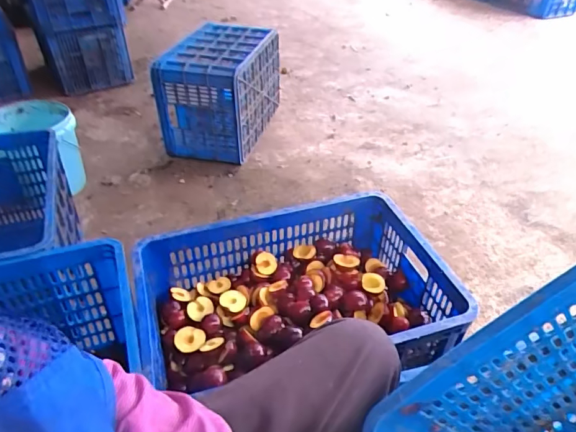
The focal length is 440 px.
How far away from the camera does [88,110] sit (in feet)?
6.58

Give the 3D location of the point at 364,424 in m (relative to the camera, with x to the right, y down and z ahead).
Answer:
(0.086, 0.235, 0.494)

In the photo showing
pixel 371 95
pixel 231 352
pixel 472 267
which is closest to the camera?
pixel 231 352

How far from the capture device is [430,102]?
209.8cm

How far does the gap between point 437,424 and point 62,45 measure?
7.188 feet

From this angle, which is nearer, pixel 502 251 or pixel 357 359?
pixel 357 359

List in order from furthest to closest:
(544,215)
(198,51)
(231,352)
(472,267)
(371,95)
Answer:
(371,95)
(198,51)
(544,215)
(472,267)
(231,352)

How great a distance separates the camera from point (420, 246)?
2.800 feet

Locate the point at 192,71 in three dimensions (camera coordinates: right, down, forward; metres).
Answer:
(-0.326, -0.492, 1.493)

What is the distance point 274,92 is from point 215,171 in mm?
517

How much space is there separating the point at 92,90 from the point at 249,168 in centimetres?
105.4

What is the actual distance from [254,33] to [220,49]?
19.2 centimetres

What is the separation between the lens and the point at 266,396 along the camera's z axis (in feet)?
1.64

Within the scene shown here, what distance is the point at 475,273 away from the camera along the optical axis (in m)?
1.19

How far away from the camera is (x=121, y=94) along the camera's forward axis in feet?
6.88

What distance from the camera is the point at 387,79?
2.24m

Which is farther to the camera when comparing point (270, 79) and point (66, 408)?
point (270, 79)

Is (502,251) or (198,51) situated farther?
(198,51)

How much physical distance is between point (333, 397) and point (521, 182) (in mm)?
1277

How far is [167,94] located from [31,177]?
1.696 feet

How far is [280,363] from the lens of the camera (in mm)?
532

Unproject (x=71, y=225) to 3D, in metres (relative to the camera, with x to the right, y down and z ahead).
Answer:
(-0.579, 0.024, 1.174)

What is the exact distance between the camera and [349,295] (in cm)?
83.2
